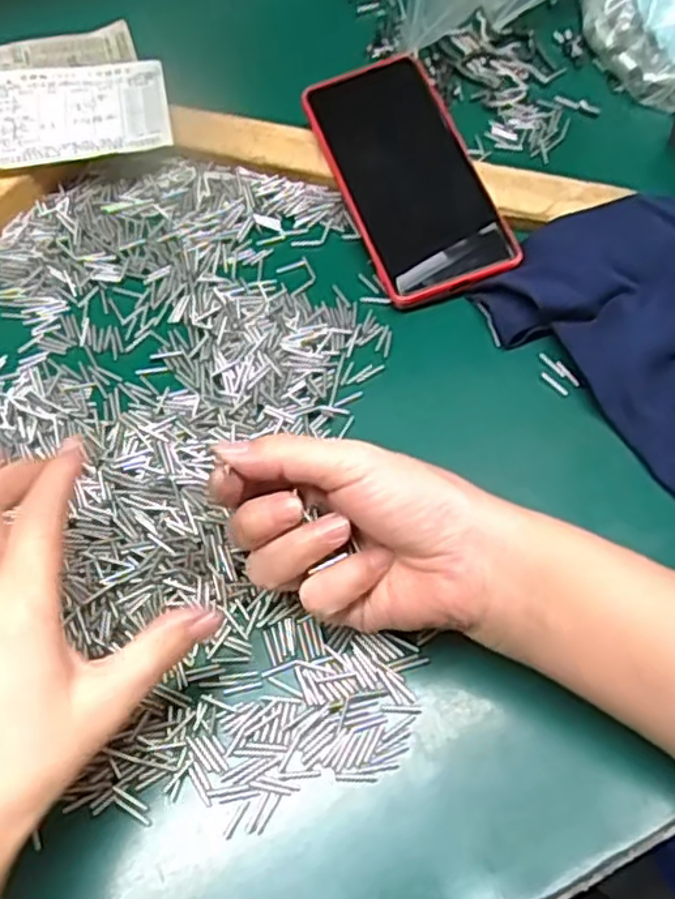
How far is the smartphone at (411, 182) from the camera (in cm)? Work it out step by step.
Opposite edges: (365, 66), (465, 289)
Actual span parallel to the image plane ≈ 14.4 cm
Span in the image = √((465 - 365)² + (289 - 66)²) = 244 px
Focal length ≈ 770 px
Depth = focal length × actual span / span in the image = 770 × 14.4 / 244 = 45.4 cm
